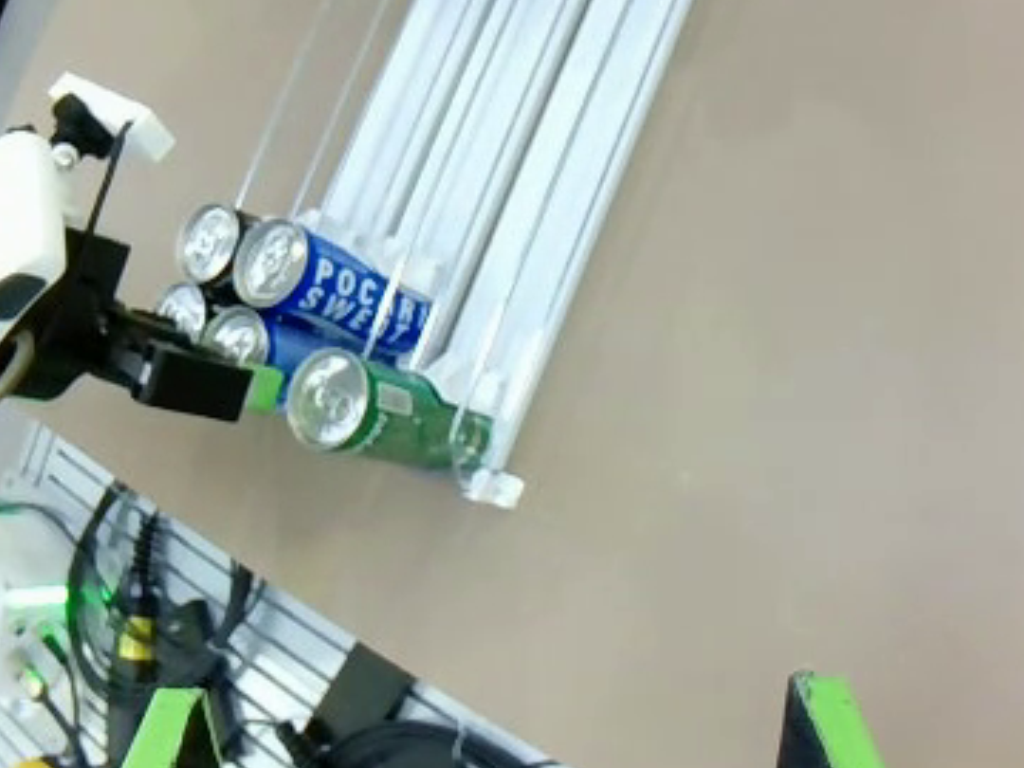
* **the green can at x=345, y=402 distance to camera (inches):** 20
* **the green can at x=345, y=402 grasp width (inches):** 2
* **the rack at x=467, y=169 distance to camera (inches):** 27
